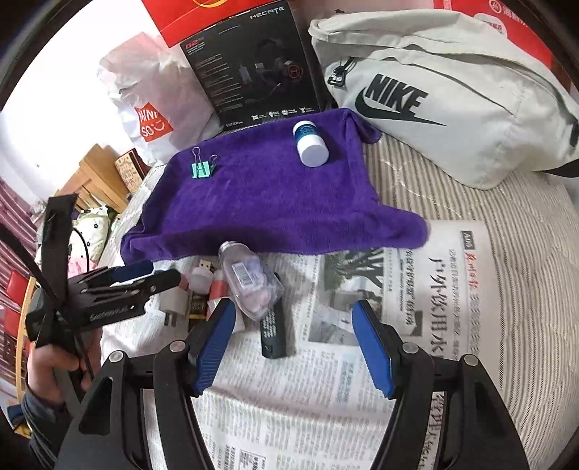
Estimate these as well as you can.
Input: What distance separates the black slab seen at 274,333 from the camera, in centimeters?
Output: ~17.6 centimeters
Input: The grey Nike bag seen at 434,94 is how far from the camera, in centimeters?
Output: ~16.1 centimeters
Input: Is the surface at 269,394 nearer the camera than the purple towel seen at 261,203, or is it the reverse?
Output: the surface at 269,394
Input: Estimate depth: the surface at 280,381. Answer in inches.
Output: ~6.3 inches
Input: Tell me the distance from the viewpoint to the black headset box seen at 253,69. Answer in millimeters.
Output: ~289 millimeters
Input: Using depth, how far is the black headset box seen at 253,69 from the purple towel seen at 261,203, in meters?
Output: ~0.255 meters
